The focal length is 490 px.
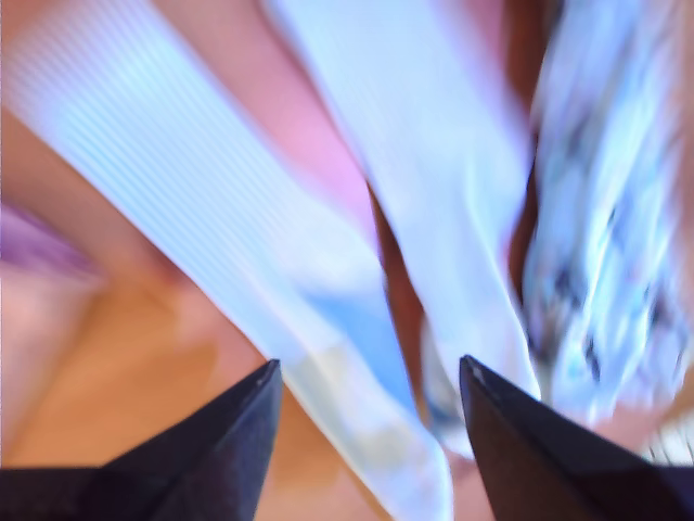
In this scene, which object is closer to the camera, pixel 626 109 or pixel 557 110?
pixel 626 109

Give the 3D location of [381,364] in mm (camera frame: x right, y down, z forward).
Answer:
(12, 44, 220)

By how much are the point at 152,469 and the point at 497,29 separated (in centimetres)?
20.5

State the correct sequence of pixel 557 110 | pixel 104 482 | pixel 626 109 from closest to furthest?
pixel 104 482 → pixel 626 109 → pixel 557 110

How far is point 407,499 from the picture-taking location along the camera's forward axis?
227 millimetres

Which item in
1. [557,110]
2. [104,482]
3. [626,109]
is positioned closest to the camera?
[104,482]

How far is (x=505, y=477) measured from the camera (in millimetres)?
101

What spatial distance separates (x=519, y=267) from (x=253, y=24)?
15.3cm

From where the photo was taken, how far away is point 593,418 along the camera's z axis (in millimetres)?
243

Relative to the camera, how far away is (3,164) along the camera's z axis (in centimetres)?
18.6

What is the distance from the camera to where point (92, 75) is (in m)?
0.18

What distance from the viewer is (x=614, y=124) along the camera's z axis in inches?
7.22

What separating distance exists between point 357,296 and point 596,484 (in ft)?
0.49

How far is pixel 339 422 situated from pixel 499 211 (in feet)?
0.39

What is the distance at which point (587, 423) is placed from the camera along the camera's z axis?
243mm

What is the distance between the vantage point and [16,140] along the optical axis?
0.18m

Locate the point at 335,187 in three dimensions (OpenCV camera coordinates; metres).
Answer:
(-0.008, -0.034, 0.207)

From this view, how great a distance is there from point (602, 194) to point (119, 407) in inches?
8.33

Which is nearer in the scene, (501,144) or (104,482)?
(104,482)

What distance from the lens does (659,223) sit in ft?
0.66

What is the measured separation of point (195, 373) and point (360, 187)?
10.6cm

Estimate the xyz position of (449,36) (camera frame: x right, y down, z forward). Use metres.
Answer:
(0.039, -0.095, 0.204)
